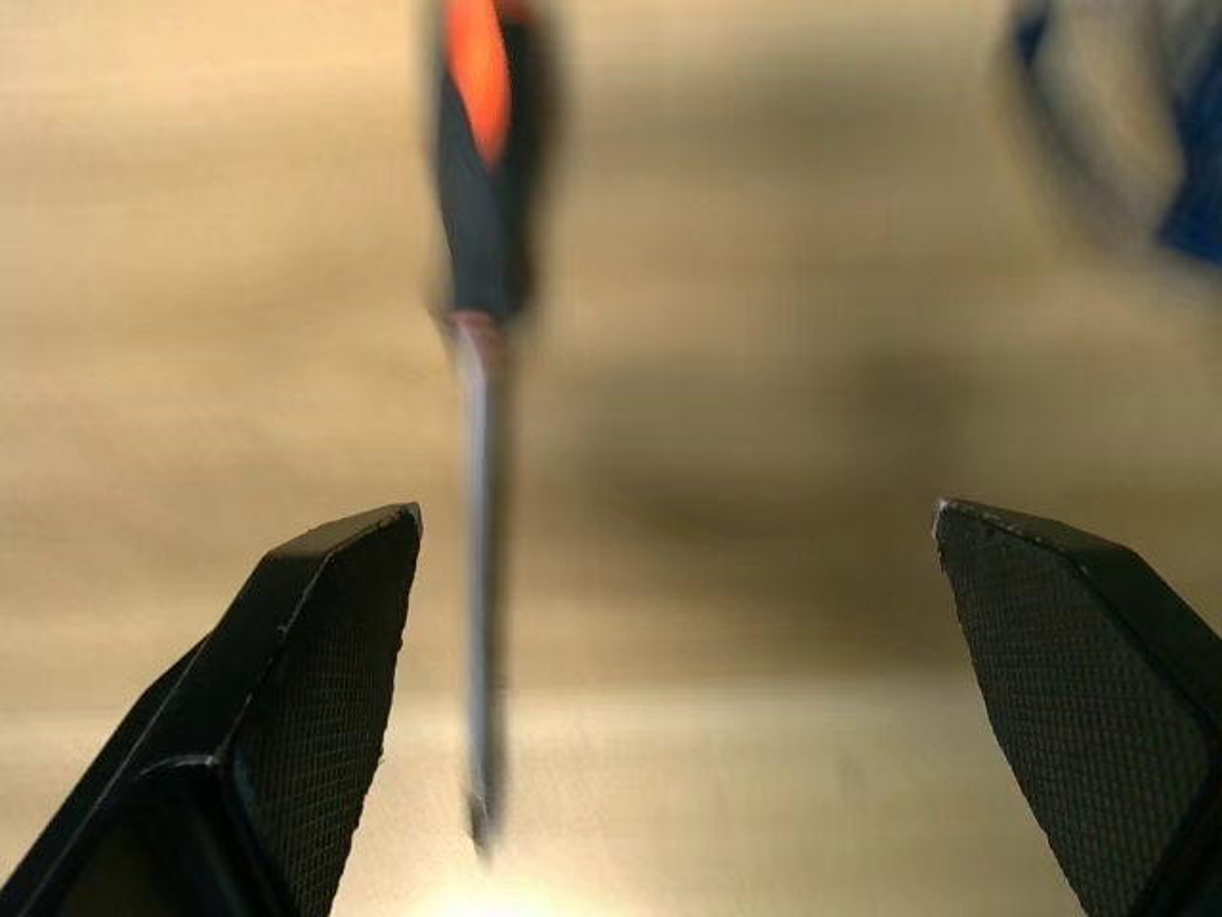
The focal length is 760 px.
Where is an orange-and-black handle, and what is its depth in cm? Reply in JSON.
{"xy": [489, 119], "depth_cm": 16.1}
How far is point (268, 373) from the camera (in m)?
0.17
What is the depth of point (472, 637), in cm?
15.2
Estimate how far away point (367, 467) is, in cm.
15.9
